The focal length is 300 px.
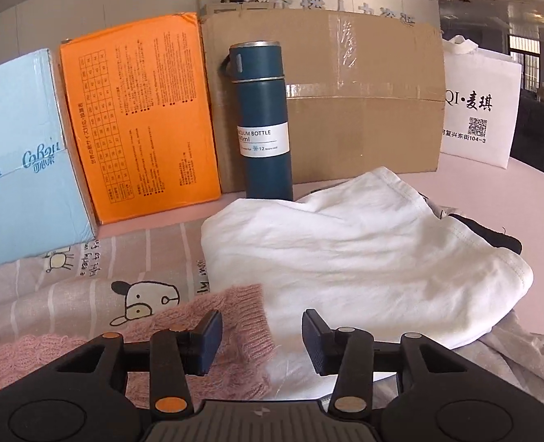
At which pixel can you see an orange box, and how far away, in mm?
(143, 122), 383 mm

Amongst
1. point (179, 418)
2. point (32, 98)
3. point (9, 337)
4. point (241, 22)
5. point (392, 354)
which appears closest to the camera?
point (179, 418)

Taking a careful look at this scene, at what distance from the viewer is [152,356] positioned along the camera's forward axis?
0.237 feet

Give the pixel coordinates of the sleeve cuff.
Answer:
(242, 331)

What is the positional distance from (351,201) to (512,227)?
26.7cm

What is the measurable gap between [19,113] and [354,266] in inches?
16.14

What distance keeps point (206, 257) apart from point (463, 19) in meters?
6.601

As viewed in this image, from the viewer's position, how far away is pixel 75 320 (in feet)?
0.737

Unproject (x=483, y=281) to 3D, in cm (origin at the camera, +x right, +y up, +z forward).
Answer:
(15.0, -3.9, 17.4)

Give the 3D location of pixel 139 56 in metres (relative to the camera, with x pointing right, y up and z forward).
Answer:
(-0.174, 0.225, 0.341)

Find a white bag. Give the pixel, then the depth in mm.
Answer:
[478,107], 516 mm

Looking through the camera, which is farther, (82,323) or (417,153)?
(417,153)

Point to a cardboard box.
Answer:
[363, 94]

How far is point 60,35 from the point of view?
2.551 metres

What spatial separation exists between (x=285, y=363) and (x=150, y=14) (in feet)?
13.650

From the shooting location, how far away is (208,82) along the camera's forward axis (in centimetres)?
38.8

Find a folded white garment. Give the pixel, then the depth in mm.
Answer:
[351,257], 244 mm

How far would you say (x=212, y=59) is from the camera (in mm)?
374

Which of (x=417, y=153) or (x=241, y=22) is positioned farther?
(x=417, y=153)

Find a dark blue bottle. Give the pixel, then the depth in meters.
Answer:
[264, 127], 0.362 meters

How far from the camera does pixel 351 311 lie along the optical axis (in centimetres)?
19.3

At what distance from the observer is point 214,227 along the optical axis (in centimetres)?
28.5

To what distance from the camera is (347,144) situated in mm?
479
